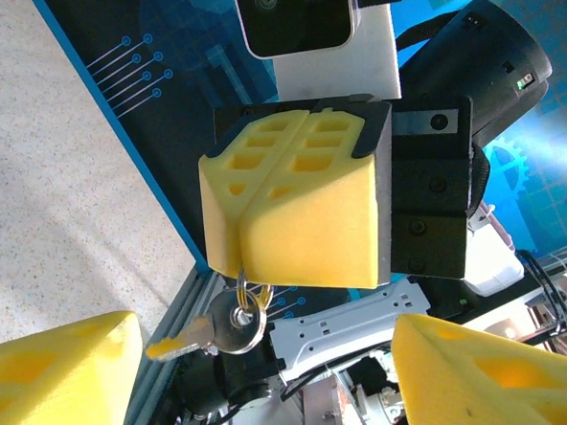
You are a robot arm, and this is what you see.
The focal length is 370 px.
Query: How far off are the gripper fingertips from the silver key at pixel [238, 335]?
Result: 16 mm
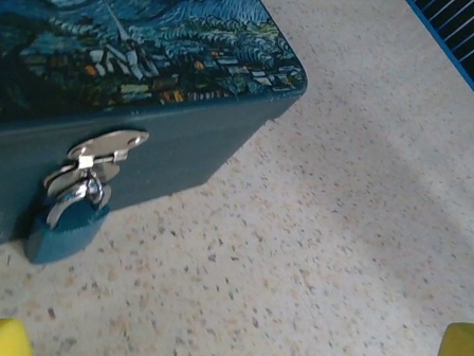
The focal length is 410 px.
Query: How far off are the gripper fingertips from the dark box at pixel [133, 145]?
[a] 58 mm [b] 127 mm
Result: [a]
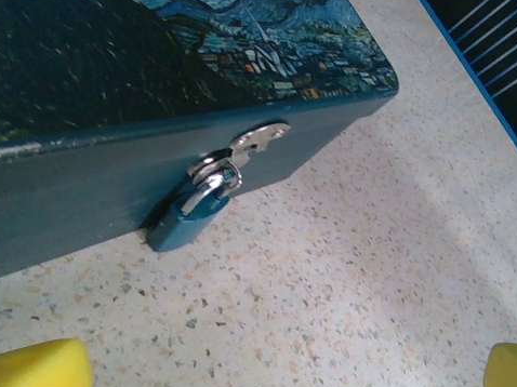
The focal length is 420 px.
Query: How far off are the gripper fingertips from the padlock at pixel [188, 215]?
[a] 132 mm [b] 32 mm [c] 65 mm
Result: [c]
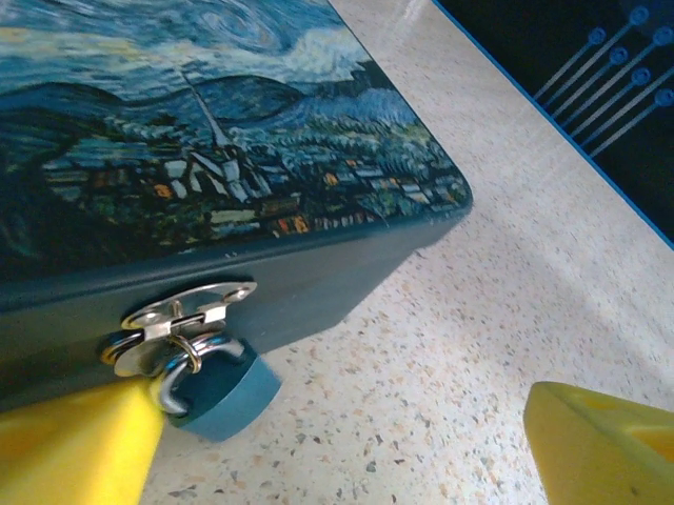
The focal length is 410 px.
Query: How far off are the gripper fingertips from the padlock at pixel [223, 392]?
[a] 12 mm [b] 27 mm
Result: [b]
